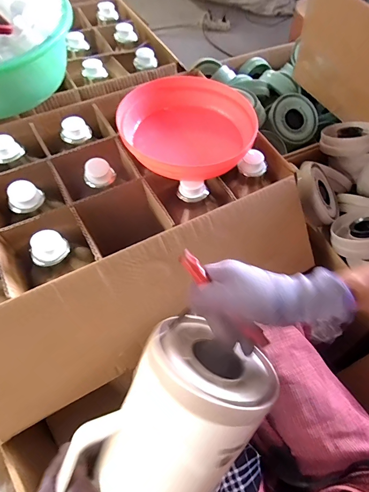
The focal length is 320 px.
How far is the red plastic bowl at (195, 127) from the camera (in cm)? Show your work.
Endpoints: (116, 125), (258, 125)
Real size ~ 25.2 cm
Size in the image = 258 - 116 = 142 px
Depth = focal length * real size / size in the image = 320 * 25.2 / 142 = 56.8 cm
